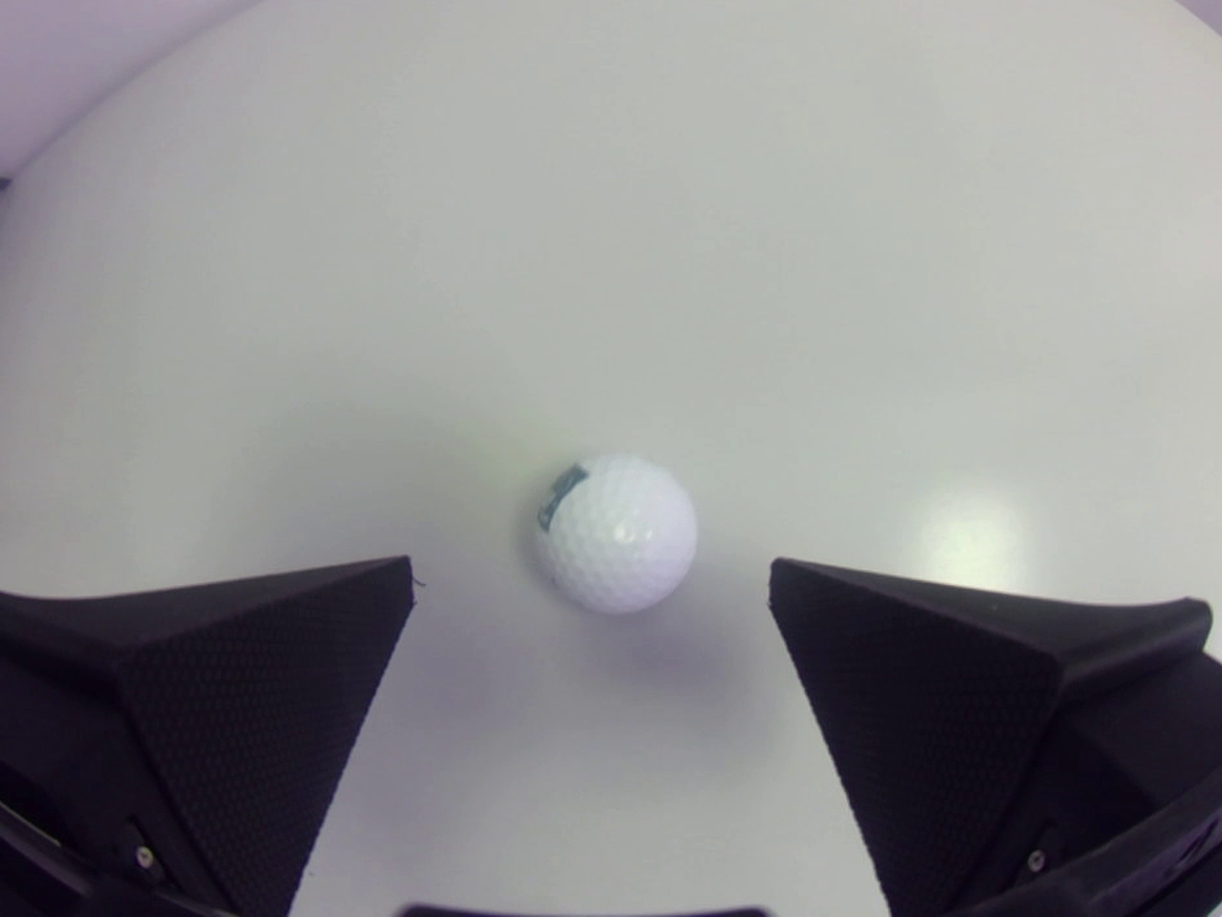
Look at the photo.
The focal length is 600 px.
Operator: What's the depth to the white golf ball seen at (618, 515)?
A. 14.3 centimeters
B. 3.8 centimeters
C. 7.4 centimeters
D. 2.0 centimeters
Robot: A
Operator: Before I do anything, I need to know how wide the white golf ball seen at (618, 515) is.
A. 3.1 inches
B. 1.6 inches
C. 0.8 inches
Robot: B
